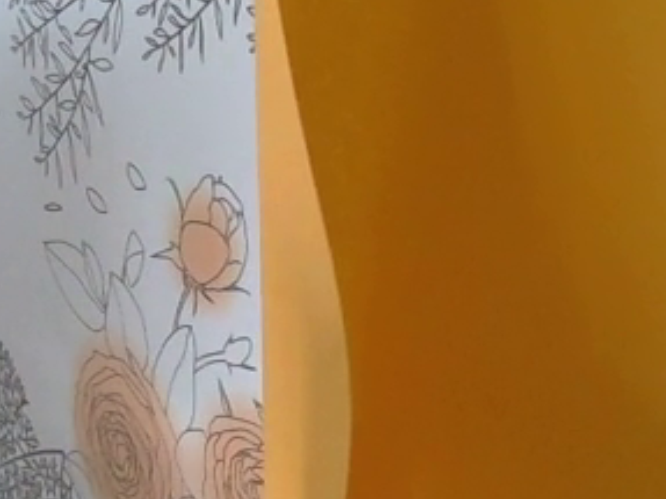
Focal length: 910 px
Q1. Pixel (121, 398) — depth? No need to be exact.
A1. 17 cm.

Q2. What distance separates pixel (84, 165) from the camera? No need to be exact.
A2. 16 cm.

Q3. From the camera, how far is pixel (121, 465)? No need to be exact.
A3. 17 cm.

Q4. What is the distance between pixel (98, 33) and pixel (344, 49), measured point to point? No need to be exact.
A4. 7 cm.

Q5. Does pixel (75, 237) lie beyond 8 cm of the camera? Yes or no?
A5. Yes.

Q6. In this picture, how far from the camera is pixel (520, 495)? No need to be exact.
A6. 9 cm.

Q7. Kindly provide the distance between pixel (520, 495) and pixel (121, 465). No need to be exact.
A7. 10 cm.

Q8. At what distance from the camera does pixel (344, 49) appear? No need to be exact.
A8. 9 cm.

